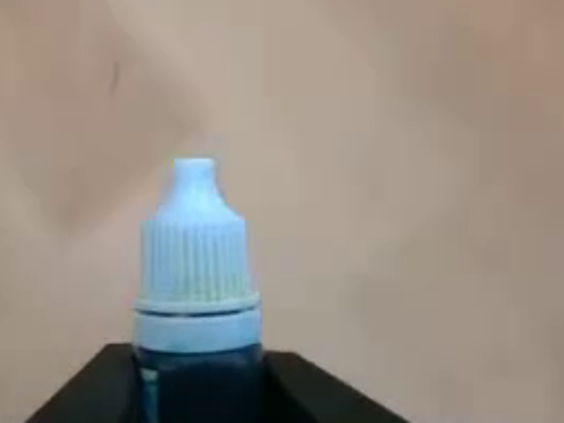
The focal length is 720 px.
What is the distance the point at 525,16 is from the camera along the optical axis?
216mm

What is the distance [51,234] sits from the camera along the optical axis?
0.175 meters

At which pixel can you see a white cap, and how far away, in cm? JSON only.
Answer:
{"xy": [192, 247], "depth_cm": 9.1}

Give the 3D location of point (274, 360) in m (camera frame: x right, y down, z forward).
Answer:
(-0.001, 0.021, 0.100)

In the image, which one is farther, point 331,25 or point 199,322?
point 331,25

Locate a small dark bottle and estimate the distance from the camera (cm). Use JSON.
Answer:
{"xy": [201, 399], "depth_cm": 8.9}

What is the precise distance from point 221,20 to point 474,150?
0.247ft

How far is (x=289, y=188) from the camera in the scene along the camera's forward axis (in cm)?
19.0

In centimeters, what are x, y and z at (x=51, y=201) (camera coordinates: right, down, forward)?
(-5.9, -0.3, 17.7)

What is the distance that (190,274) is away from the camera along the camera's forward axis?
90 millimetres

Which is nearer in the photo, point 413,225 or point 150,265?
point 150,265

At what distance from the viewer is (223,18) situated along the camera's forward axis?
0.651 ft

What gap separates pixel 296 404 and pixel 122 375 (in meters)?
0.022

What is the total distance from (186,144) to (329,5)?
5.6 cm

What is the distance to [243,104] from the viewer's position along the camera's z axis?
0.635 ft

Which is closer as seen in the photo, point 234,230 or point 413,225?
point 234,230

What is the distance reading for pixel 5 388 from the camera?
0.163 m

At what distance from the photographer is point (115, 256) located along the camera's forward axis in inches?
6.95

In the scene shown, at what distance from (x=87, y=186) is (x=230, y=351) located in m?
0.102
